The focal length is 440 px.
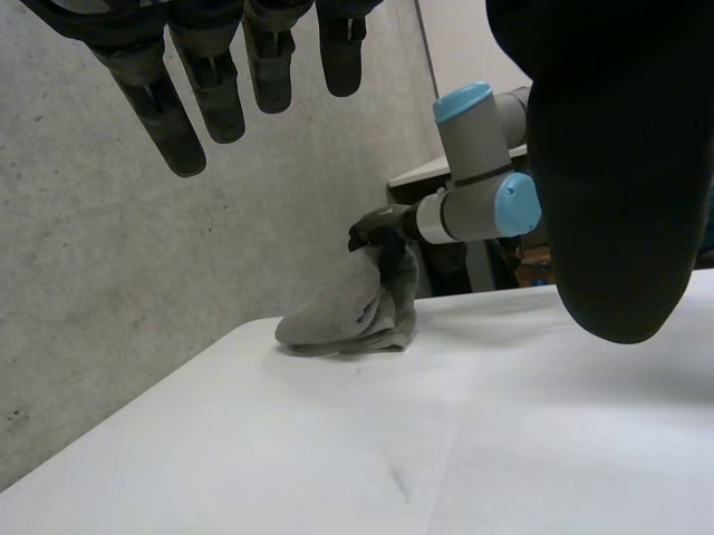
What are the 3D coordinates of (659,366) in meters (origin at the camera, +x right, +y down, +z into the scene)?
(0.284, 0.089, 0.408)

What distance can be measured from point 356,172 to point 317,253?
0.42 metres

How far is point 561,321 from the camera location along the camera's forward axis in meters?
0.54

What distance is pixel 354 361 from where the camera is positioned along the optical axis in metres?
0.59

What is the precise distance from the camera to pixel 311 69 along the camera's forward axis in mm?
1337

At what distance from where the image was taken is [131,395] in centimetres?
69.9

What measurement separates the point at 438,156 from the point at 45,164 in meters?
2.13

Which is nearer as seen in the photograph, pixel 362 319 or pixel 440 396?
pixel 440 396

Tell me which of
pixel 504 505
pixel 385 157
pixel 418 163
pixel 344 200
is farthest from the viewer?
pixel 418 163

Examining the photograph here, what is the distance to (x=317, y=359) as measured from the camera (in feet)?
2.09

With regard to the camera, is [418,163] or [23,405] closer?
[23,405]

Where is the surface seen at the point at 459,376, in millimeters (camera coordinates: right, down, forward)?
(113, 118, 491)

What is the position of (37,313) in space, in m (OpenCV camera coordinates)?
(-0.440, 0.058, 0.595)

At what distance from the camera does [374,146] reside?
168.8cm

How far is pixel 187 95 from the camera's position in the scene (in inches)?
34.74

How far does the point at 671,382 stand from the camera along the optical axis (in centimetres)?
38.2

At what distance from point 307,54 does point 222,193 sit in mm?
645

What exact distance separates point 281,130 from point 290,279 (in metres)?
0.40

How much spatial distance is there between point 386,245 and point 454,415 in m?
0.26

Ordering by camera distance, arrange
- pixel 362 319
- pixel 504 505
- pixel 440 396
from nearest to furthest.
1. pixel 504 505
2. pixel 440 396
3. pixel 362 319

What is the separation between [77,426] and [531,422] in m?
0.61

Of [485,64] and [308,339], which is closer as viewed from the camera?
[308,339]

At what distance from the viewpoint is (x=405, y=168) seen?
1.97m
